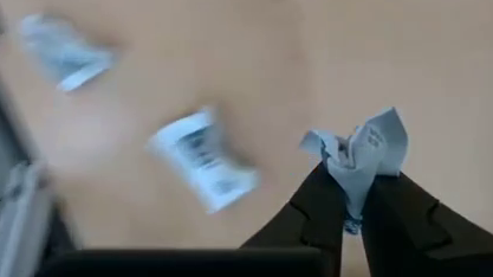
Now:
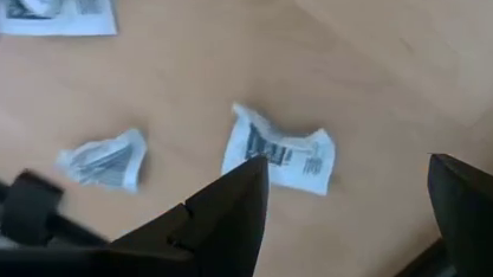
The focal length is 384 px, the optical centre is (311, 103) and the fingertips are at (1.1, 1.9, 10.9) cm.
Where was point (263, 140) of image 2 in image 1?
[202, 143]
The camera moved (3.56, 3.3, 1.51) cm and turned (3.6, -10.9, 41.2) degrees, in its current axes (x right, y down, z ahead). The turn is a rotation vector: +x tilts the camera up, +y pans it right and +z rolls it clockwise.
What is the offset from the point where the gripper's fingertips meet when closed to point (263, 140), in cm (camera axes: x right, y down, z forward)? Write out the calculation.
In image 1: (202, 143)
Lens distortion: small
Without the rotation = (202, 143) rotated by (-3.6, 10.9, -41.2) degrees = (331, 201)
Disparity in x = 331 − 263 = 68 px
Pixels from centre = 331 − 311 = 20 px
Depth = (focal length × move right − pixels from centre × move ahead) ÷ disparity = (384 × 3.56 − 20 × 1.51) ÷ 68 = (1367.04 − 30.2) ÷ 68 = 1336.84 ÷ 68 = 19.7 cm
Right of the camera = (x − centre x) × depth ÷ focal length = (263 − 311) × 19.7 ÷ 384 = -2.5 cm
Down from the camera = (y − centre y) × depth ÷ focal length = (140 − 103) × 19.7 ÷ 384 = 1.9 cm
Offset = (right, down, depth) − fingertips = (-2.5, 1.9, 19.7) − (1.1, 1.9, 10.9) = (-3.6, 0.0, 8.8) cm
Is that point where the fingertips would close? no
